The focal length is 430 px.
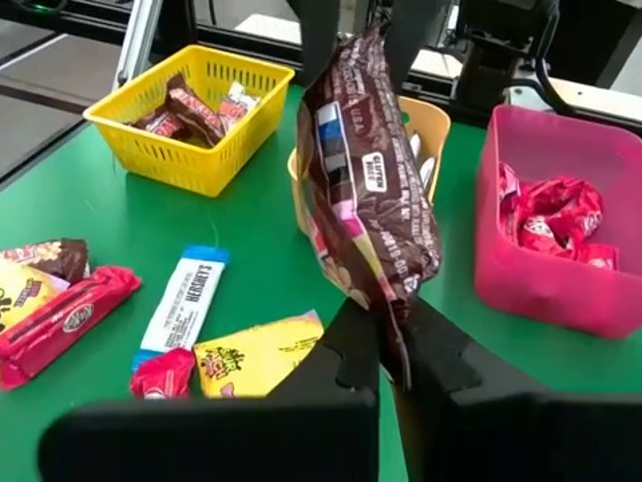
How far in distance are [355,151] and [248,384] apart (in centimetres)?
18.1

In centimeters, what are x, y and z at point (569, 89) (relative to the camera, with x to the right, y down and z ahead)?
(32.7, -20.0, 55.8)

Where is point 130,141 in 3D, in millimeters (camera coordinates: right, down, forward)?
(-142, -74, 329)

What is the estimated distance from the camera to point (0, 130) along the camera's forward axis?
179.7 cm

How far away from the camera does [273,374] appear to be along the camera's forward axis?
0.246 m

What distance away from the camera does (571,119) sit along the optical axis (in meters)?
0.366

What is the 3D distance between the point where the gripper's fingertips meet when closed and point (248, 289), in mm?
199

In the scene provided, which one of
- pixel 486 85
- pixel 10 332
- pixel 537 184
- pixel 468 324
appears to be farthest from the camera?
pixel 486 85

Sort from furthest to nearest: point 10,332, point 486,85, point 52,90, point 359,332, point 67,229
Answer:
point 52,90 → point 486,85 → point 67,229 → point 10,332 → point 359,332

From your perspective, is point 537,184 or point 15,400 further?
point 537,184

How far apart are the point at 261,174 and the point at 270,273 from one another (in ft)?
0.370

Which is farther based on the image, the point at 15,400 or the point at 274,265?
the point at 274,265

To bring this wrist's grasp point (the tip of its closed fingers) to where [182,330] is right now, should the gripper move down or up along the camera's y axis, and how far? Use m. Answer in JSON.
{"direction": "down", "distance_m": 0.034}

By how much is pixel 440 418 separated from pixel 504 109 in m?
0.370

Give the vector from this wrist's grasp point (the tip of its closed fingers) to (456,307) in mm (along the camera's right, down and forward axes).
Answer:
(80, 28, 192)

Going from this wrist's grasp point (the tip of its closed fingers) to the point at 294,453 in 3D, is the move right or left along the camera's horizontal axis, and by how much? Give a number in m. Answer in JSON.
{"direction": "left", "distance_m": 0.016}

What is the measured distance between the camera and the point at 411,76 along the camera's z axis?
1.668 feet

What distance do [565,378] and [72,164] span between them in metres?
0.409

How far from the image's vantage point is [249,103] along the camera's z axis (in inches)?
14.87

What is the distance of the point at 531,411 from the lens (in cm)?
3.9

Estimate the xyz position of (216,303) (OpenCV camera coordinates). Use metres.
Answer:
(-0.068, 0.041, 0.288)

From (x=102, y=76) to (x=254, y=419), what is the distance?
8.380 feet

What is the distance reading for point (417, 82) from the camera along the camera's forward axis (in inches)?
20.07

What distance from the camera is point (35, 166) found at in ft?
1.209

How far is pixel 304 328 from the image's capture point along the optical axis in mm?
271

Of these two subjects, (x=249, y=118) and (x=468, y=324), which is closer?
(x=468, y=324)

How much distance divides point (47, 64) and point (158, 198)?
2423 millimetres
